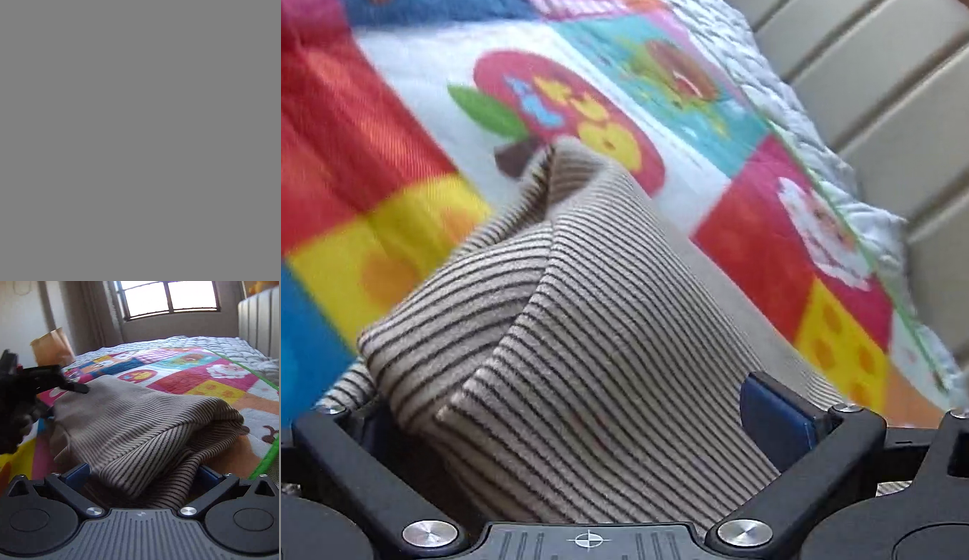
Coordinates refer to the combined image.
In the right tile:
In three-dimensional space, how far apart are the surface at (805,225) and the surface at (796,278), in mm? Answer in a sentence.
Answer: distance from the surface at (805,225) to the surface at (796,278) is roughly 79mm
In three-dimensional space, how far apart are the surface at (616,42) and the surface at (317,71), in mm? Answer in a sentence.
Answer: distance from the surface at (616,42) to the surface at (317,71) is roughly 304mm
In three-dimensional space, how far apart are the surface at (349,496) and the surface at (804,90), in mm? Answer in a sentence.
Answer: distance from the surface at (349,496) to the surface at (804,90) is roughly 862mm
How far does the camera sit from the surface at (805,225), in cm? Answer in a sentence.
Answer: The surface at (805,225) sits 41.5cm from the camera.
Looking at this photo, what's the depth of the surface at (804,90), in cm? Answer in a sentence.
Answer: Relative to the camera, the surface at (804,90) sits at a depth of 78.8cm.
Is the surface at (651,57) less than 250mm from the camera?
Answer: no
